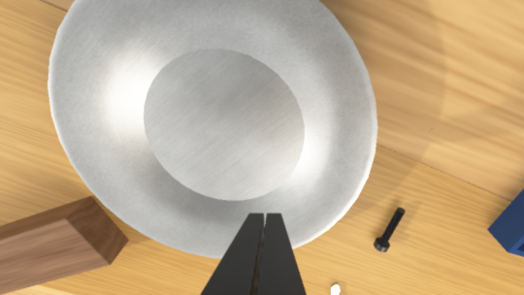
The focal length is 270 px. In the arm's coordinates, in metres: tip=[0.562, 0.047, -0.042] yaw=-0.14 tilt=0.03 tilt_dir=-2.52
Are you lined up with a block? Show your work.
Block: pixel (49, 246)
Where the gripper would land: (273, 171)
Error right in the image ~ -0.129 m
Error up in the image ~ -0.041 m
Image right, in the arm's axes = (cos(yaw), sin(yaw)) = (cos(-0.14), sin(-0.14)) = (0.990, -0.140)
Image up, in the arm's axes = (-sin(yaw), cos(yaw)) = (0.140, 0.990)
Move = error right * image right + error up * image up = -0.129 * (0.990, -0.140) + (-0.041) * (0.140, 0.990) = (-0.133, -0.023) m
New position = tip + move = (0.562, 0.047) + (-0.133, -0.023) = (0.429, 0.024) m
Length of the move = sqrt((-0.133)**2 + (-0.023)**2) = 0.135 m
Lined up (within 0.02 m)? 0.135 >= 0.02, so no
